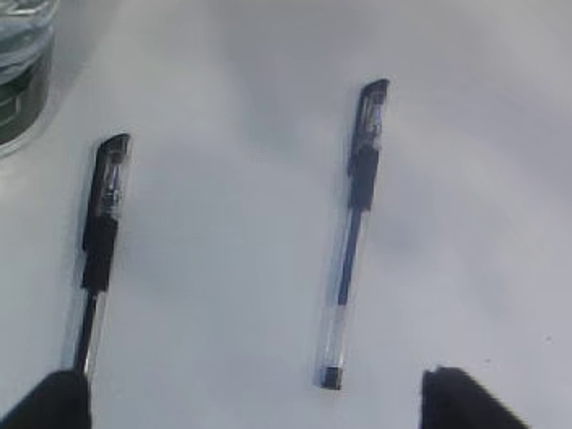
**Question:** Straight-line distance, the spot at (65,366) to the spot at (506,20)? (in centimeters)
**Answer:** 28.8 centimeters

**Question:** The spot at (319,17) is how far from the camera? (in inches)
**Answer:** 15.6 inches

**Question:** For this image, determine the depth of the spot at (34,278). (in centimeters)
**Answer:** 31.3 centimeters

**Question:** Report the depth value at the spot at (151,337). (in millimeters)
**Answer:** 322 millimeters

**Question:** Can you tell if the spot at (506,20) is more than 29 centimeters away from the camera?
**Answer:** Yep

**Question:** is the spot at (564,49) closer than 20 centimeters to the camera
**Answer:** Nope

